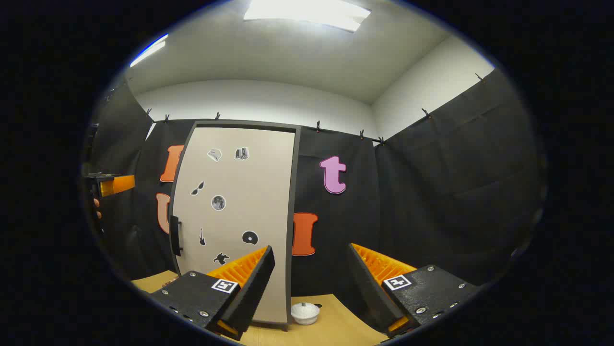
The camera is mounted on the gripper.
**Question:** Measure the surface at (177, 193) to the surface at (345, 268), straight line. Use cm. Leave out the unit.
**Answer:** 103.6

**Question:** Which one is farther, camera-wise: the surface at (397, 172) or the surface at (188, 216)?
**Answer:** surface at (397, 172)

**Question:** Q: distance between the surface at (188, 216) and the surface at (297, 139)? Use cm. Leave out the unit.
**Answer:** 46.9

